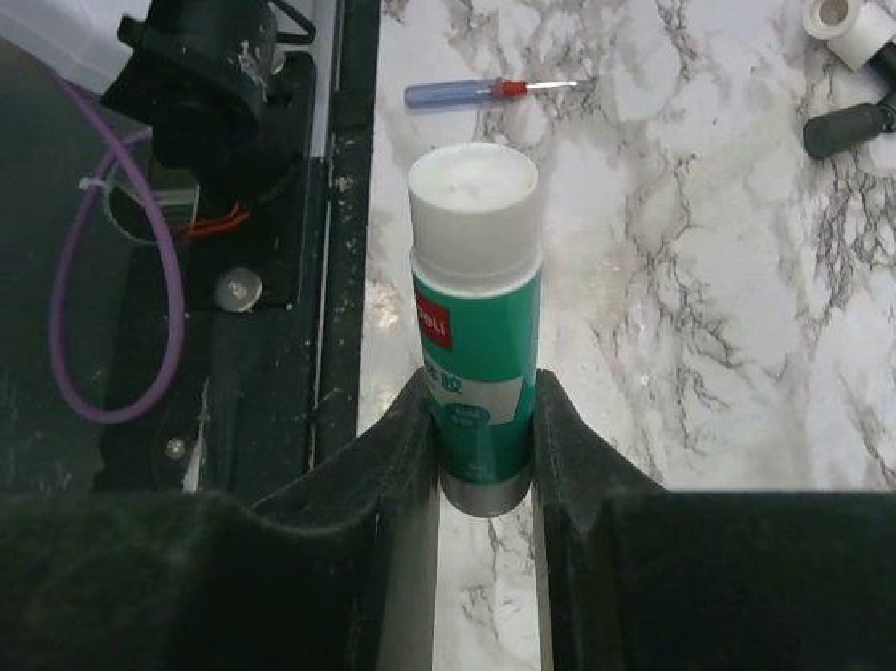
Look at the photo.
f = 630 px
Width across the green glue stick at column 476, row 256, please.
About 0.7 in.
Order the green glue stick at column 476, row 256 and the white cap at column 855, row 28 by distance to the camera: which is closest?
The green glue stick.
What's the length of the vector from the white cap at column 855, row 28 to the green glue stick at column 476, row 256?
About 17.3 in.
